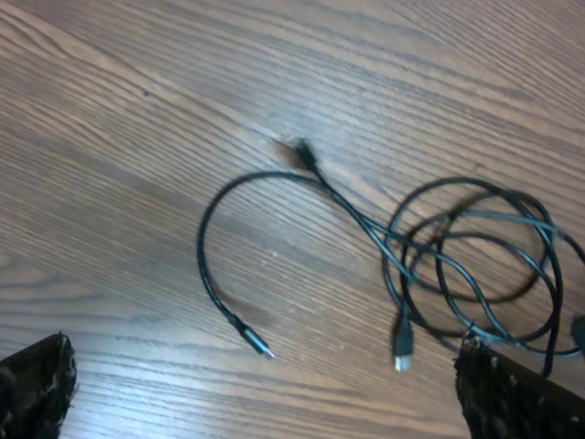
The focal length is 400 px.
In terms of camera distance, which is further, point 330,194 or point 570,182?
point 570,182

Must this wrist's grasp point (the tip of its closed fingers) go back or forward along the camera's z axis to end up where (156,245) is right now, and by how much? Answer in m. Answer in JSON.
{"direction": "forward", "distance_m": 0.196}

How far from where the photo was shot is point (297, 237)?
31.1cm

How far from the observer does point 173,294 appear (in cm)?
29.8

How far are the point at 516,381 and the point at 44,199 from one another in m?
0.296

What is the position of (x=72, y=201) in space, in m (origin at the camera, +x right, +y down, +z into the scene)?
(-0.158, -0.013, 0.275)

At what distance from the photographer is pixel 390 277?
1.087ft

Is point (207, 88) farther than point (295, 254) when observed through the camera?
No

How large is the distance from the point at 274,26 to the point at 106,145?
5.87 inches

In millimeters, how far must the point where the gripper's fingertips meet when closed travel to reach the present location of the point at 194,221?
213

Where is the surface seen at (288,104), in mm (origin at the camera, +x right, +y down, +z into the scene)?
(-3, -86, 296)

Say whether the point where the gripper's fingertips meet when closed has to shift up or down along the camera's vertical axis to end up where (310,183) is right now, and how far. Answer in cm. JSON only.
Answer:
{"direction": "up", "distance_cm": 6.2}

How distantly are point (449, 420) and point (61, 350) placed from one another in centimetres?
36.8

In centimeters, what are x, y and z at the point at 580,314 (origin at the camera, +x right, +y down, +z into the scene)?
(26.3, 8.6, 37.3)

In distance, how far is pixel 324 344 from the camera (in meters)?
0.328

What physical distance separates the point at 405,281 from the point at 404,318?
33mm

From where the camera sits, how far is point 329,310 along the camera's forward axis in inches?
12.78

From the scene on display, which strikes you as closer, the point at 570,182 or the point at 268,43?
the point at 268,43

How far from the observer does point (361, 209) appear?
31.8cm

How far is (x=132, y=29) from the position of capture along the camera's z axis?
0.882 ft

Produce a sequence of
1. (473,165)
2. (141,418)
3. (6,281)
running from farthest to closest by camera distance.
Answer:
(473,165) > (141,418) > (6,281)

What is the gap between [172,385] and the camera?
308mm

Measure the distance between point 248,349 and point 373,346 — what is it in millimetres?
106

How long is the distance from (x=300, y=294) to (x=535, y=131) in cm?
23.9

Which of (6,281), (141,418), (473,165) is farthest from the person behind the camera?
(473,165)

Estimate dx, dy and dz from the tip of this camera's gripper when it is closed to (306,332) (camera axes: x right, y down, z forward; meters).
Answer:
(0.017, 0.058, 0.228)

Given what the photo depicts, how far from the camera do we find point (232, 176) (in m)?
0.295
